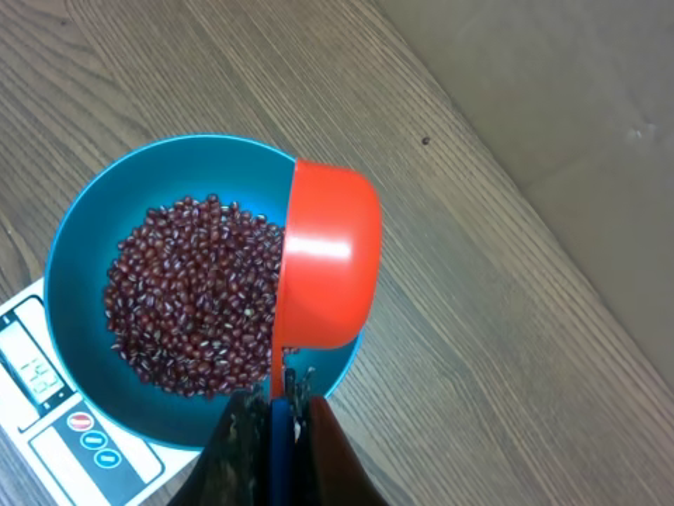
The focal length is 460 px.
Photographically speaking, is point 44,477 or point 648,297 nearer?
point 44,477

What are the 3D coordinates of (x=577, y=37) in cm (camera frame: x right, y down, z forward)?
(16.5, -14.9, 32.9)

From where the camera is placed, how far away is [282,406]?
0.084 metres

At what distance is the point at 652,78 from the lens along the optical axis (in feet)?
1.018

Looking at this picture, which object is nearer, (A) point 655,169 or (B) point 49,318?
(B) point 49,318

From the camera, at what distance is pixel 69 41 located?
13.33 inches

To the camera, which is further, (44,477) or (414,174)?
(414,174)

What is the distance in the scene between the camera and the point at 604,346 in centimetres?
42.3

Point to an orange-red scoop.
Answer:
[329, 260]

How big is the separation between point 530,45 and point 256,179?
23.6cm

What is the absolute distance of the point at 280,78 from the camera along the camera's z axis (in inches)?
15.27

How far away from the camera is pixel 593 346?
42.0 centimetres

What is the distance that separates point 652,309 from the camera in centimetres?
40.9

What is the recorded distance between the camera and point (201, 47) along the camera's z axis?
1.222ft

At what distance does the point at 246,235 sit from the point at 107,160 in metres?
0.131

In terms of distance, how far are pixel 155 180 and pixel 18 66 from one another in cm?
17.6

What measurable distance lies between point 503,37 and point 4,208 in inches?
15.51

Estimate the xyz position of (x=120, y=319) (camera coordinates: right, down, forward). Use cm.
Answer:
(-13.0, 4.0, 26.2)
